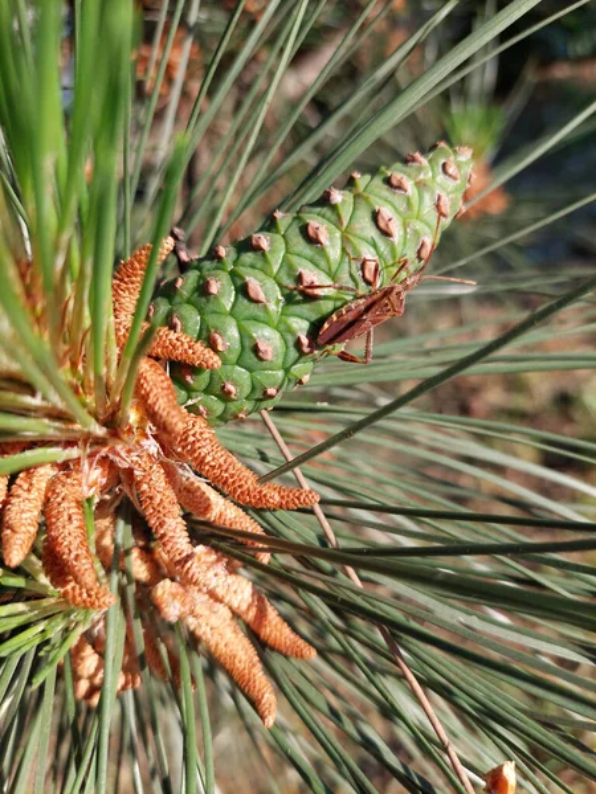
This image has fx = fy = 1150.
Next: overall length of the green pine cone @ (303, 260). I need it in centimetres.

5.9

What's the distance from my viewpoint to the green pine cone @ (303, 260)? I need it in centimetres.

17.9

